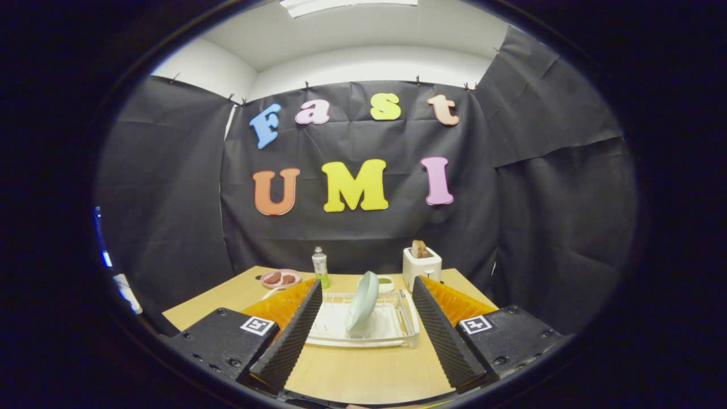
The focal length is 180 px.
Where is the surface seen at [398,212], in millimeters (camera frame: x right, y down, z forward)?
(160, 16, 963)

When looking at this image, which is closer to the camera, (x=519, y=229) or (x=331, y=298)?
(x=331, y=298)

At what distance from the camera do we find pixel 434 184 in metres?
0.968

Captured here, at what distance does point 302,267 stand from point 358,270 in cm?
31.5

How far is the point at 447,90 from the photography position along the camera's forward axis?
0.934m

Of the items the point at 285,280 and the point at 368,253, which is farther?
the point at 368,253

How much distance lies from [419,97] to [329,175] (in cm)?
84.1

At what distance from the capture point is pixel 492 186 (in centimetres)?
93.7

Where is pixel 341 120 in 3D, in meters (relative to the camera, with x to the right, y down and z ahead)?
(-0.161, -0.603, 0.957)

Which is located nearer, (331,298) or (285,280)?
(331,298)

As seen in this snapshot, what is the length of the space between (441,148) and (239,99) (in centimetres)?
164.3

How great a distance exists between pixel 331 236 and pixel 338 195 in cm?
24.8

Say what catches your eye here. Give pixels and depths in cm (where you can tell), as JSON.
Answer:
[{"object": "small bottle", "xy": [320, 267], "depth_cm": 68.8}, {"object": "pale green plate", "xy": [363, 301]}, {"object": "wooden table", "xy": [363, 369]}, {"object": "white dish rack", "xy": [341, 338]}, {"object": "white toaster", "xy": [421, 267], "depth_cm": 61.1}]

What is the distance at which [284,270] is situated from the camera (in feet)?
2.617

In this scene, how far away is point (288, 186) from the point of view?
0.948m

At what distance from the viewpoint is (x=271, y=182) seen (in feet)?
3.092

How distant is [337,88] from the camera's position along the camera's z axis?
37.14 inches

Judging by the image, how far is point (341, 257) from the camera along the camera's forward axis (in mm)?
944
